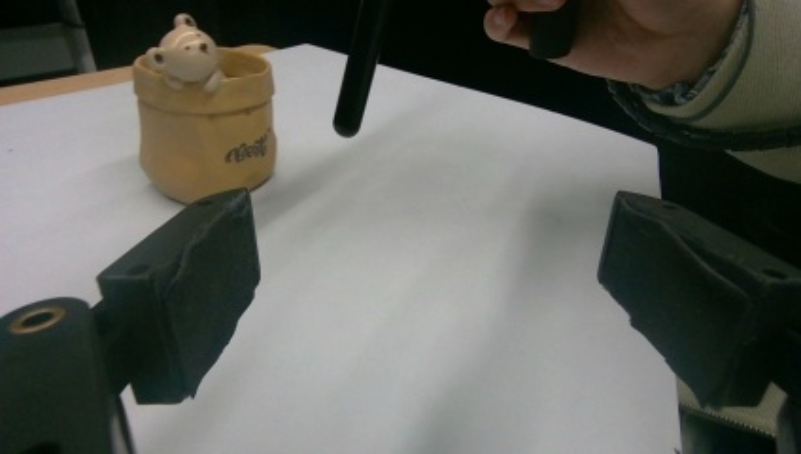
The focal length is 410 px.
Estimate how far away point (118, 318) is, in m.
0.06
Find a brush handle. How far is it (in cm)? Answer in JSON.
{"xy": [356, 72], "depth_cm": 16.0}
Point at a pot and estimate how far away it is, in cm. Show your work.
Location: (206, 133)
Opposite edges: (138, 113), (271, 101)
Span in the image = √((271 − 138)² + (113 − 101)²) = 134 px
Physical span ≈ 7.6 cm
Distance from the camera = focal length × physical span / span in the image = 410 × 7.6 / 134 = 23.3 cm
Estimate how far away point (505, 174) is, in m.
0.36
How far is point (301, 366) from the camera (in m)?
0.18
